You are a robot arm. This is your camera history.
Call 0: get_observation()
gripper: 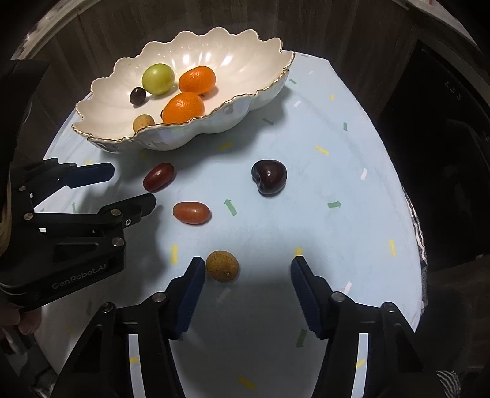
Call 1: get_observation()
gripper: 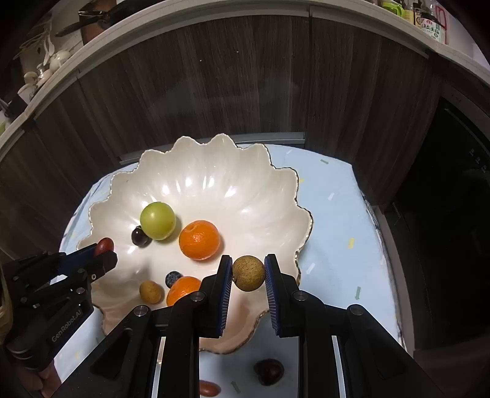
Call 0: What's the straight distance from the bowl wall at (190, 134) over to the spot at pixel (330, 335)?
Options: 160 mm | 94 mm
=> 160 mm
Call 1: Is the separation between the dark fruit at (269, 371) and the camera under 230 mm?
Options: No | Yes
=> Yes
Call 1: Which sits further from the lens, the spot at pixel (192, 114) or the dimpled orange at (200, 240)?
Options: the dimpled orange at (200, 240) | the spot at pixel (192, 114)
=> the spot at pixel (192, 114)
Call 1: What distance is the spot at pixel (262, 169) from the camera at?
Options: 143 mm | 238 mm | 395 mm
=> 238 mm
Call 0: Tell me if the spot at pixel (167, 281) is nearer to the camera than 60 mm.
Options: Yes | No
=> No
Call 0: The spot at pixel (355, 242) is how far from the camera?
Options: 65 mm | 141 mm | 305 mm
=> 141 mm
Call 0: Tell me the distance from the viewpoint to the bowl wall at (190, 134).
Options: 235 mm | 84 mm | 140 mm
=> 140 mm
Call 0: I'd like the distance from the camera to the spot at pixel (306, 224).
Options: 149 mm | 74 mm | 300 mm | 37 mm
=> 149 mm
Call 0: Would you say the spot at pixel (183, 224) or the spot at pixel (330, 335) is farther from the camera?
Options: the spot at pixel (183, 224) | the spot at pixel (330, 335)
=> the spot at pixel (183, 224)
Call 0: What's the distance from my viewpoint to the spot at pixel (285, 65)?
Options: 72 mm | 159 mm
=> 159 mm
